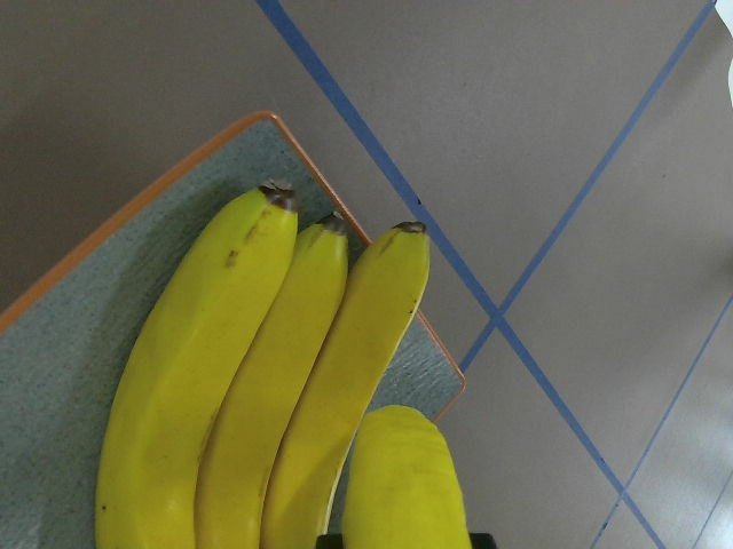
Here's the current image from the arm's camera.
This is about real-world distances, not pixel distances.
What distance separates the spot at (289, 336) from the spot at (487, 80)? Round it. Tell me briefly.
About 0.25 meters.
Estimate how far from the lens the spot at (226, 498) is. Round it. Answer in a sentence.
It's roughly 0.22 meters from the lens.
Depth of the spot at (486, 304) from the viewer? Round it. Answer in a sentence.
The spot at (486, 304) sits about 0.42 meters away.
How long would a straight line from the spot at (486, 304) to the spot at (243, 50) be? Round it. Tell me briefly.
0.26 meters
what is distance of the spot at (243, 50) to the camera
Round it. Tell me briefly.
Roughly 0.26 meters from the viewpoint.
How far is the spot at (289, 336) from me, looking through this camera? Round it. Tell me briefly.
0.22 meters or so.
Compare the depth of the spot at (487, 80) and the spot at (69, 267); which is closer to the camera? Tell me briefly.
Looks like the spot at (69, 267).
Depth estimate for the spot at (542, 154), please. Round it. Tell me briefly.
Maybe 0.42 meters.
